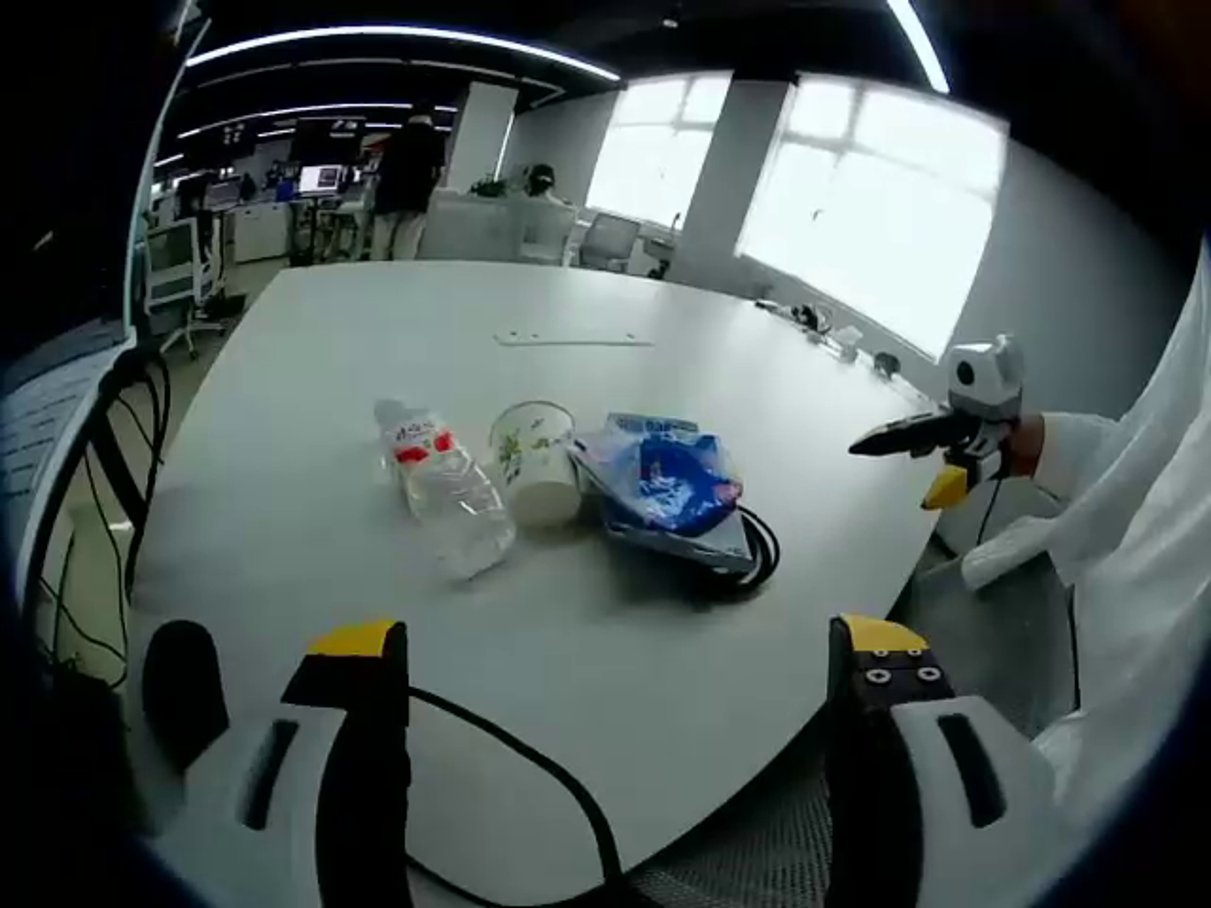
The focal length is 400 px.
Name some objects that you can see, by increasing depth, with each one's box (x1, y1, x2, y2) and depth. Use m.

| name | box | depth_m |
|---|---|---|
| clear plastic bottle | [375, 399, 517, 579] | 0.243 |
| black coiled cable | [694, 505, 781, 600] | 0.288 |
| paper cup | [490, 401, 581, 528] | 0.289 |
| blue plastic packet | [573, 416, 742, 537] | 0.302 |
| office chair | [579, 212, 641, 272] | 2.973 |

